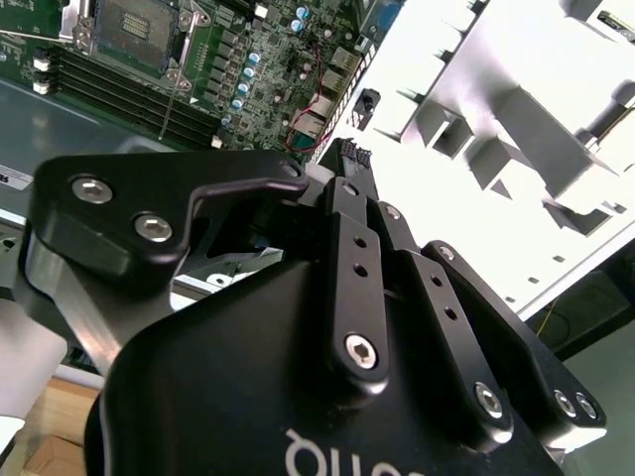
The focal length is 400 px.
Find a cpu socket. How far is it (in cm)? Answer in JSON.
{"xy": [140, 26], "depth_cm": 30.0}
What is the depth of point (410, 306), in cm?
9.9
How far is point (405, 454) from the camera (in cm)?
6.6
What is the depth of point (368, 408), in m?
0.07
